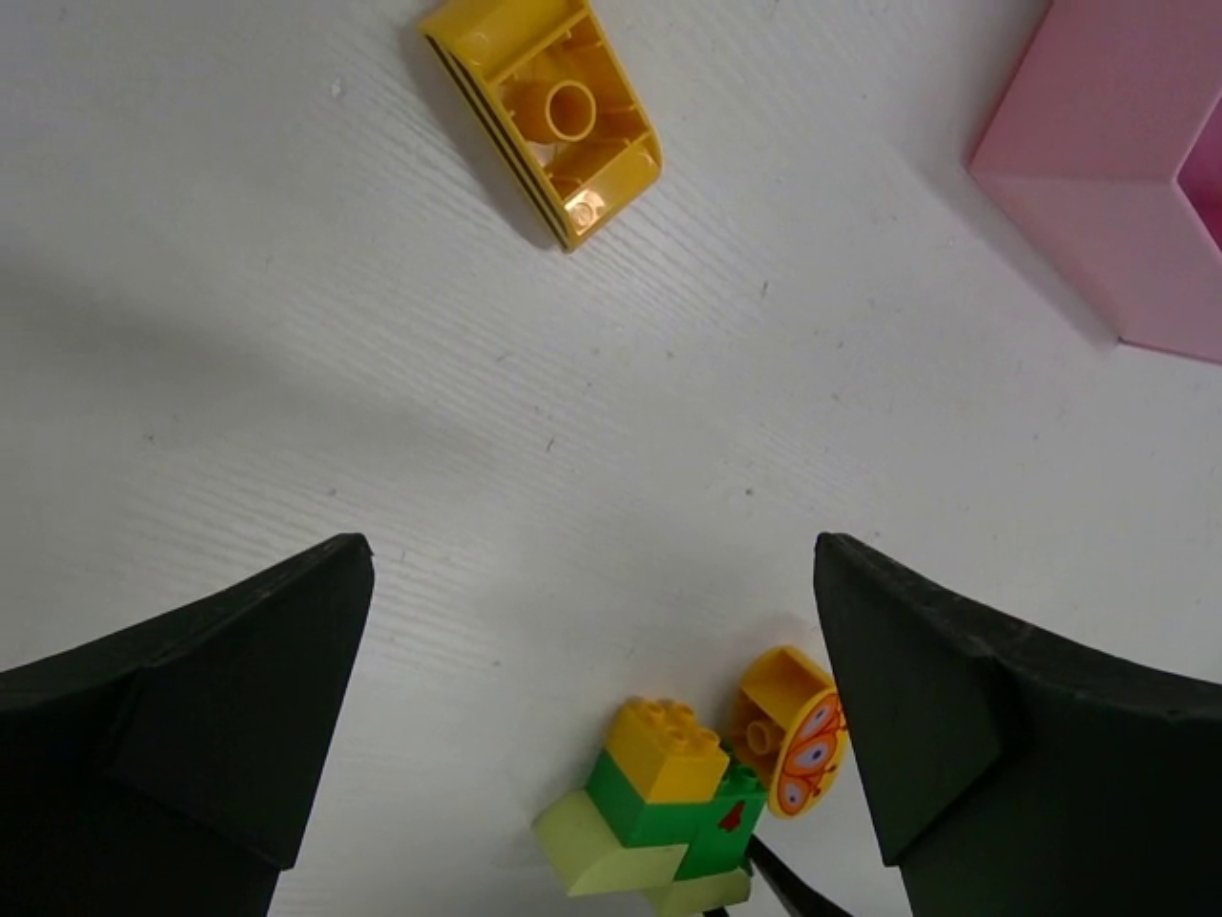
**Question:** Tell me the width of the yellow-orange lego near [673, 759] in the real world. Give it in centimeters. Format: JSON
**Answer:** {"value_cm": 4.7}

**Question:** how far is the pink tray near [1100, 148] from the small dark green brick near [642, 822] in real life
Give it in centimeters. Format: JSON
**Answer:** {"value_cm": 26.7}

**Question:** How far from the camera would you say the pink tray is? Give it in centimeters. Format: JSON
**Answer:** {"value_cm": 23.1}

